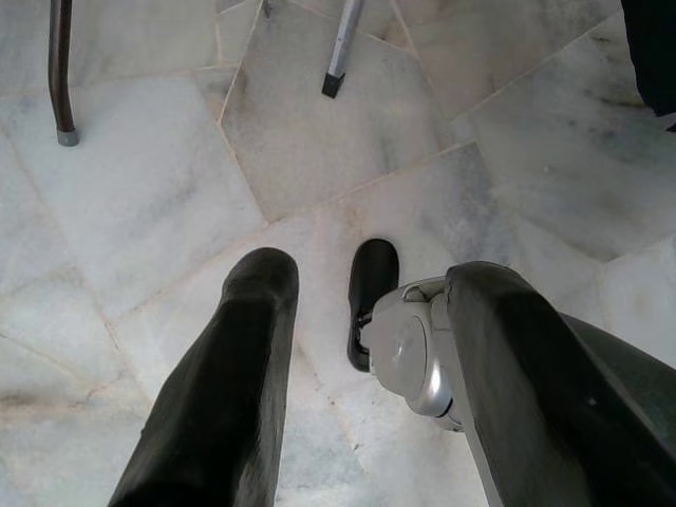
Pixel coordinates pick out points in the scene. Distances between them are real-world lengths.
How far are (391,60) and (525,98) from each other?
209mm

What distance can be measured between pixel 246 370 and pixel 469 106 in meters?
0.66

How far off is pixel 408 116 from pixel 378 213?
0.15 m

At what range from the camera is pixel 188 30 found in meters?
0.63

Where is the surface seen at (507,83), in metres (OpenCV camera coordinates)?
(0.249, -0.254, 0.638)

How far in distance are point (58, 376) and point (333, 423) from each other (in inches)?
16.65

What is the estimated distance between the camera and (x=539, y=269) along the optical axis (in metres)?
0.65

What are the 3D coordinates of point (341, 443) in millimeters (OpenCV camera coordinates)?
(1, 285, 646)

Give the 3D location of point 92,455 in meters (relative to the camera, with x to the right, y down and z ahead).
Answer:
(-0.379, 0.308, 0.650)

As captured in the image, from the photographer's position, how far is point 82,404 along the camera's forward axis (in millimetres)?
650

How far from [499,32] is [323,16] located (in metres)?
0.26

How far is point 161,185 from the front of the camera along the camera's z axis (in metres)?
0.64

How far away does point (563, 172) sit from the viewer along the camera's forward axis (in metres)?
0.64

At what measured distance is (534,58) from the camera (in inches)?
25.12

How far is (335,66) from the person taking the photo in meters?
0.58

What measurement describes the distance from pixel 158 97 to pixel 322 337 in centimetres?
43.2

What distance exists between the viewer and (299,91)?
0.63 m

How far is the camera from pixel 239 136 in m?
0.64
